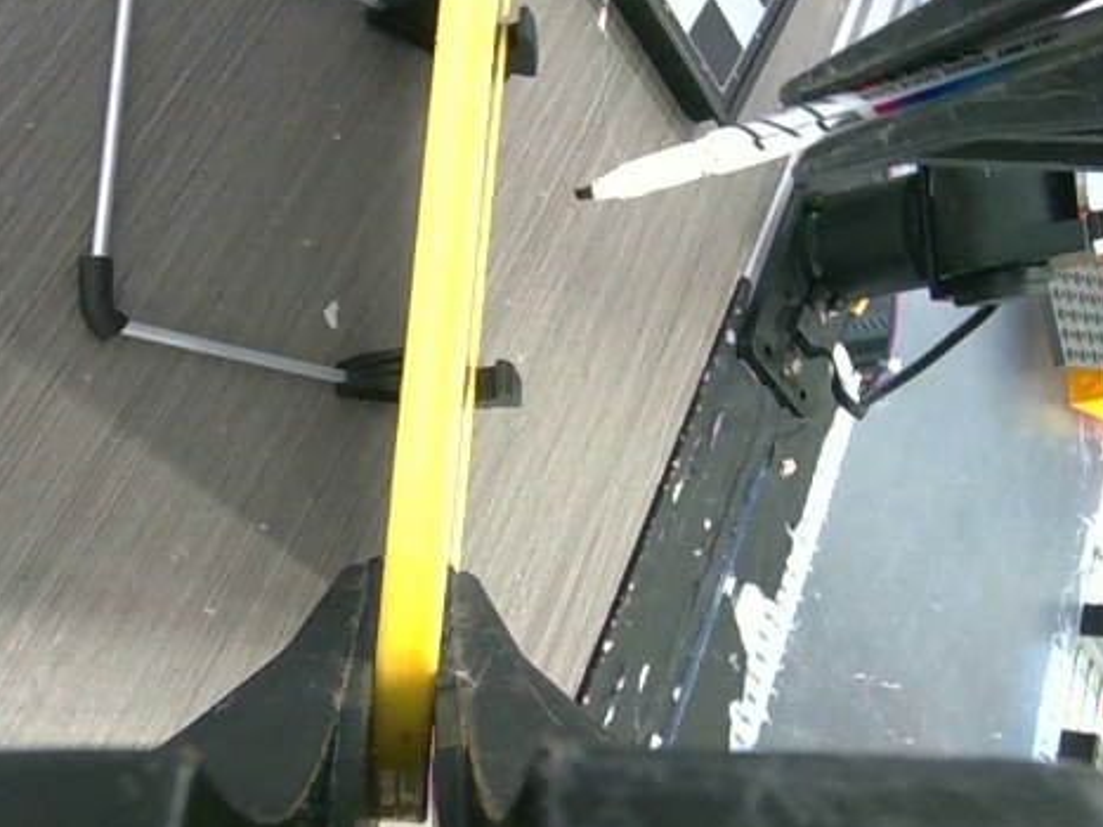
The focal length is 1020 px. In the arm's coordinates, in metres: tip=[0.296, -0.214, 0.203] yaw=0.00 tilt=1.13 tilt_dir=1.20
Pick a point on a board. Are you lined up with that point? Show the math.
Board: at (397, 726)
Where the gripper would land if it went straight down: (10, 591)
Error right in the image ≈ -0.025 m, ignoring height (the point only appears right of the landing spot because of the viewpoint)
Error up in the image ≈ -0.014 m
Image right, in the arm's axes = (cos(yaw), sin(yaw)) = (cos(0.00), sin(0.00)) = (1.000, 0.000)
Image up, in the arm's axes = (-sin(yaw), cos(yaw)) = (0.000, 1.000)
Move = error right * image right + error up * image up = -0.025 * (1.000, 0.000) + (-0.014) * (0.000, 1.000) = (-0.025, -0.014) m
New position = tip + move = (0.296, -0.214) + (-0.025, -0.014) = (0.271, -0.228) m
Length of the move = sqrt((-0.025)^2 + (-0.014)^2) = 0.029 m
Lined up (within 0.02 m)? 0.029 >= 0.02, so no
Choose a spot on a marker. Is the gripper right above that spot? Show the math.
Marker: at (745, 142)
Where the gripper would land if it went straight down: (10, 591)
Error right in the image ≈ 0.105 m
Error up in the image ≈ 0.103 m
Image right, in the arm's axes = (cos(yaw), sin(yaw)) = (cos(0.00), sin(0.00)) = (1.000, 0.000)
Image up, in the arm's axes = (-sin(yaw), cos(yaw)) = (0.000, 1.000)
Move = error right * image right + error up * image up = 0.105 * (1.000, 0.000) + 0.103 * (0.000, 1.000) = (0.105, 0.103) m
New position = tip + move = (0.296, -0.214) + (0.105, 0.103) = (0.401, -0.111) m
Length of the move = sqrt(0.105^2 + 0.103^2) = 0.147 m
Lined up (within 0.02 m)? 0.147 >= 0.02, so no
